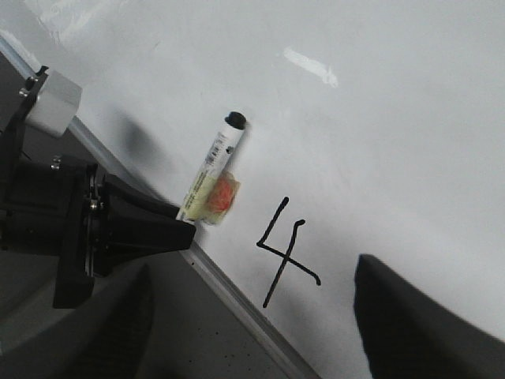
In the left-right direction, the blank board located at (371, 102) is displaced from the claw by 7 centimetres to the right.
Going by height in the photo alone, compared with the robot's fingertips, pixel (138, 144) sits higher.
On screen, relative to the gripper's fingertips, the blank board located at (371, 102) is higher.
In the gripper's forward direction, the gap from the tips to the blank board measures 13 centimetres.
